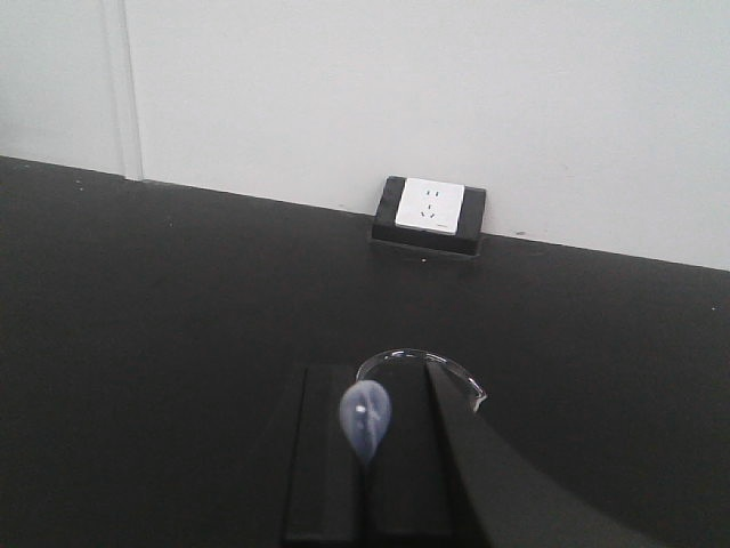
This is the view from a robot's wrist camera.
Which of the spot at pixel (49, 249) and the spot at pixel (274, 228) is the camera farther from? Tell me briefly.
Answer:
It's the spot at pixel (274, 228).
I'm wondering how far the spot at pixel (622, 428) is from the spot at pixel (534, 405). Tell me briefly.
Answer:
Roughly 7.1 centimetres in a straight line.
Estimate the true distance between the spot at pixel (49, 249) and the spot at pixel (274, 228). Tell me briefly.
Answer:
Somewhere around 28.2 centimetres.
